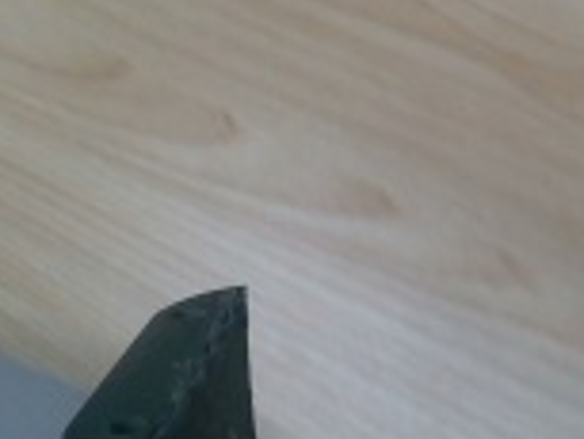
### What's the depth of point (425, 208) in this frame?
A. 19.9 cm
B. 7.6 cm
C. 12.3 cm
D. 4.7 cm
A

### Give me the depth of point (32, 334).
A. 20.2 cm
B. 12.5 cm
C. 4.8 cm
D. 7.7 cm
A

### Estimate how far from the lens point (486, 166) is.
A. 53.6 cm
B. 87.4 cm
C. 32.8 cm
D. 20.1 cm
D

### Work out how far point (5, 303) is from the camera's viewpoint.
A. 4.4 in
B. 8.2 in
B

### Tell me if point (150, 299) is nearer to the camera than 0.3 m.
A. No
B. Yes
B

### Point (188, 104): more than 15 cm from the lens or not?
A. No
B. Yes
B

